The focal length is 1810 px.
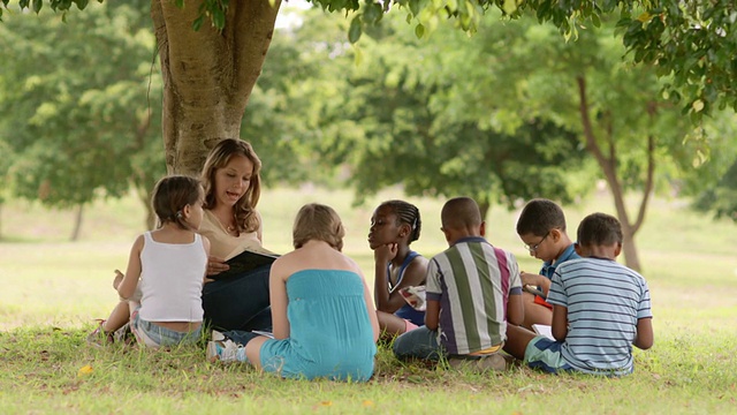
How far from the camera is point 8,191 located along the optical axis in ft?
172

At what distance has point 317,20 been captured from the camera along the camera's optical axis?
49.4 meters

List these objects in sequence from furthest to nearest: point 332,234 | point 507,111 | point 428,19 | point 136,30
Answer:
point 136,30
point 507,111
point 332,234
point 428,19

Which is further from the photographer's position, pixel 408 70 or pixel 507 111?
pixel 408 70

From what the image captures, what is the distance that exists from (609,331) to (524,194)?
141 feet

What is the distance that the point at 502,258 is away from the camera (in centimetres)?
1163

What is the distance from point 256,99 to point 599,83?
1185cm

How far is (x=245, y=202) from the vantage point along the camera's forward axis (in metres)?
13.7

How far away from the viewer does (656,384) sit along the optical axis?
11.6 meters

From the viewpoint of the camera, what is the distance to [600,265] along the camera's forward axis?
1167 centimetres

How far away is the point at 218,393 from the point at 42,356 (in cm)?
308

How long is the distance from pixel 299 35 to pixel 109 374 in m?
37.8

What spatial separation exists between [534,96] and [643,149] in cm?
490

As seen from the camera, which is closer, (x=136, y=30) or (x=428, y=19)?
(x=428, y=19)

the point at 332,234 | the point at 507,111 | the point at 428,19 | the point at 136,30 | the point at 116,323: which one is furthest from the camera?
the point at 136,30

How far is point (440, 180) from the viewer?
55.5m

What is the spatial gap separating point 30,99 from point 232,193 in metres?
34.7

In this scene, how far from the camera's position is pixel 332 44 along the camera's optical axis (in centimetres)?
4994

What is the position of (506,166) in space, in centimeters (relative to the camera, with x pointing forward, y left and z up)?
(5437, -414, 123)

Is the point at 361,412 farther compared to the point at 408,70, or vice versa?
the point at 408,70

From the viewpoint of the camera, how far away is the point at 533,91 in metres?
36.9

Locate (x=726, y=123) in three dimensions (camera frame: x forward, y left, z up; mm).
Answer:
(37594, -7438, 1737)

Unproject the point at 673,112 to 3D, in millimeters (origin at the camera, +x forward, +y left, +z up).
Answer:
(36750, -6194, 1932)
